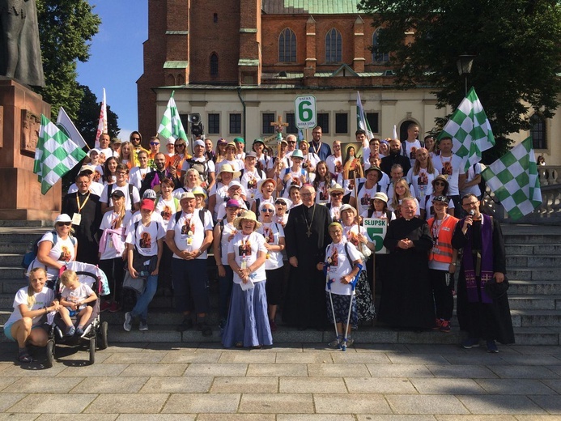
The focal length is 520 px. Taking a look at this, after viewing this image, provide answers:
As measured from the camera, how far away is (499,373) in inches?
229

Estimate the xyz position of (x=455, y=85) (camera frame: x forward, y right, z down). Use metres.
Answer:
(23.48, 7.83, -5.60)

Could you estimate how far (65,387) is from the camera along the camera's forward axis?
5.33m

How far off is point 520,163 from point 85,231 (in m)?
6.97

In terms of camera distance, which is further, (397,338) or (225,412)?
(397,338)

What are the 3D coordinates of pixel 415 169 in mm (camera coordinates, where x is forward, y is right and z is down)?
(8898, 2295, -694)

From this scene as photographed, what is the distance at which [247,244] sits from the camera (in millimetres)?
6910

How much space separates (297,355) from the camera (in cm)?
653

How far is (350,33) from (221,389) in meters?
54.3

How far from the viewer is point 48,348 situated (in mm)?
6043

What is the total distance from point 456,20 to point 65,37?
826 inches

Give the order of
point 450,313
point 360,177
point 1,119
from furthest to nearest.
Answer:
point 1,119 > point 360,177 > point 450,313

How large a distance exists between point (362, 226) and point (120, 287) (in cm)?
363

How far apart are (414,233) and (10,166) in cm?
925

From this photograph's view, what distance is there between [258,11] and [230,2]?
3218 mm

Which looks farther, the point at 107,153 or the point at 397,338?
the point at 107,153

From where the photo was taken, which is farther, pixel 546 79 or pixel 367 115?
pixel 367 115

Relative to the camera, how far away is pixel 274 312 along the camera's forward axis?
7.40 metres

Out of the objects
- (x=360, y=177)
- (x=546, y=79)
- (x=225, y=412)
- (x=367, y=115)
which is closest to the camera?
(x=225, y=412)

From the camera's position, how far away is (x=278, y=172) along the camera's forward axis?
10008mm

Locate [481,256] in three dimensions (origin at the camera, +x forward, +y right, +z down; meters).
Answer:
(6.87, 2.63, 0.60)

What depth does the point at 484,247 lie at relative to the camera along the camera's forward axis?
685 centimetres

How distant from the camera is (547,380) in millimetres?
5617
